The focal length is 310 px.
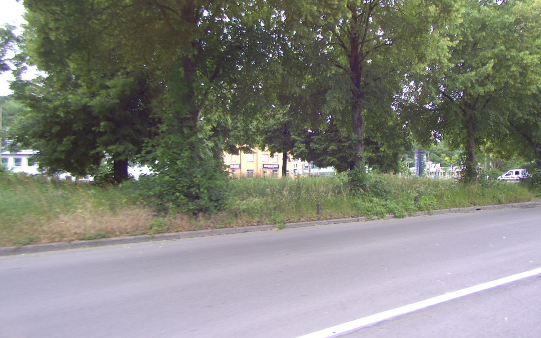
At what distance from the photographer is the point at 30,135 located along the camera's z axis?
45.4 ft

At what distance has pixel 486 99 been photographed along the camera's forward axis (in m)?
16.0

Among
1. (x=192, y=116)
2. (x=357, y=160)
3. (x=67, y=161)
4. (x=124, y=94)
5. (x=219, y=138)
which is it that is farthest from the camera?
(x=219, y=138)

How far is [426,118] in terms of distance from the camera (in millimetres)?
17440

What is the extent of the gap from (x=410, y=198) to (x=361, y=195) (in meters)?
2.17

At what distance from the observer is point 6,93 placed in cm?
1367

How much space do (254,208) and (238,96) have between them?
3.68 metres

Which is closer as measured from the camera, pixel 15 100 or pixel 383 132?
pixel 15 100

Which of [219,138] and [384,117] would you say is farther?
[219,138]

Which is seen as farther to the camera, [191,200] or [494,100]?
[494,100]

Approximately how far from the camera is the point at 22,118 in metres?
13.9

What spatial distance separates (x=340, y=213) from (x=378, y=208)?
5.01 ft

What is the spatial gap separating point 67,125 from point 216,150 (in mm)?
10758

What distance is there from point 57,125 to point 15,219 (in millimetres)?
8103

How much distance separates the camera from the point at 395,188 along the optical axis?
13.9 metres

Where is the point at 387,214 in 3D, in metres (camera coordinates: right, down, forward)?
(4.06, 1.52, 10.52)

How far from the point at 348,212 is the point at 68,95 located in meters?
11.6

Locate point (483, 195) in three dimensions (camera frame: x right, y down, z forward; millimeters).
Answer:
(9809, 1200, 13832)

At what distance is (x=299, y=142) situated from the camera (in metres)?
28.5

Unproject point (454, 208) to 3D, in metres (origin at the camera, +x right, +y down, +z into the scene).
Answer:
(7.52, 1.54, 12.34)

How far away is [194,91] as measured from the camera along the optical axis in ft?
28.7

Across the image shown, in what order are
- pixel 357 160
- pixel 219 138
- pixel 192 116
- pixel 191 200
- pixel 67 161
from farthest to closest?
pixel 219 138 → pixel 67 161 → pixel 357 160 → pixel 192 116 → pixel 191 200

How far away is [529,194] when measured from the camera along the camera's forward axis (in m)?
15.6
